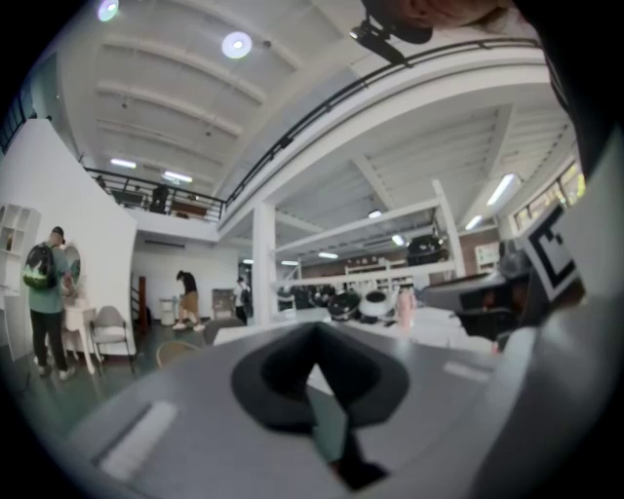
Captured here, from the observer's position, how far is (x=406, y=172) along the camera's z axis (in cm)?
192.0

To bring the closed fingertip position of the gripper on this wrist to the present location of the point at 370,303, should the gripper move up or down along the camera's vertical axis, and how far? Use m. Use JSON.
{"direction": "down", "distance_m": 0.396}

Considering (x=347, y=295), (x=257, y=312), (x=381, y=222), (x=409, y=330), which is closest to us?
(x=409, y=330)

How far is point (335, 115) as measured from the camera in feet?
3.83

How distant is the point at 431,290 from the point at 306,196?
262.2cm

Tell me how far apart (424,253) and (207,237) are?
4.38 meters

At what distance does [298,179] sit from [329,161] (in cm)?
44.6

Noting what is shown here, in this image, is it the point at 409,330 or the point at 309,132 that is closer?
the point at 409,330

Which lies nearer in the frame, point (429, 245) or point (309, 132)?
point (429, 245)

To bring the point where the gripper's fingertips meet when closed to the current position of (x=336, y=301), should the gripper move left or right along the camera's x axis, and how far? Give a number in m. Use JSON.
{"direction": "right", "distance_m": 0.215}

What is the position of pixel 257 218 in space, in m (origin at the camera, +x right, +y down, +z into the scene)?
(-0.827, -0.464, 2.090)

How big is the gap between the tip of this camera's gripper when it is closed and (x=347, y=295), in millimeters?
1367

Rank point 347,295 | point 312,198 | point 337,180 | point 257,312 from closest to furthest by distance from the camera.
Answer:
point 347,295, point 257,312, point 337,180, point 312,198

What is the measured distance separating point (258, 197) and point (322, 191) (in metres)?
1.06

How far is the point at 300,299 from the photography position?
2.08 m

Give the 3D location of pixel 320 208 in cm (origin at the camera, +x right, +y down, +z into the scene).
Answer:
(14.6, -86.9, 297.8)

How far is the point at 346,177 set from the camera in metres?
2.10

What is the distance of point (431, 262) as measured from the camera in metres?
0.84

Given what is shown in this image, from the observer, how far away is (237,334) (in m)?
0.96

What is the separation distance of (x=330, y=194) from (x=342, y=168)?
0.66 metres

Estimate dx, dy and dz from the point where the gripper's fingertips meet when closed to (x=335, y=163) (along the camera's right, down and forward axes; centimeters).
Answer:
(24.0, -100.4, 135.3)

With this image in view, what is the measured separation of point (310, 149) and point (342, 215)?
6.744 ft

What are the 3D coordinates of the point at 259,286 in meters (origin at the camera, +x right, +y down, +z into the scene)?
(-0.696, 0.475, 1.822)

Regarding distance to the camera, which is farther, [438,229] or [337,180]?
[337,180]

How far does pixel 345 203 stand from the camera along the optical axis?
2837mm

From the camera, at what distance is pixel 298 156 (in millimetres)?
1624

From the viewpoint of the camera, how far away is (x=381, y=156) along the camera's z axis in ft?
5.45
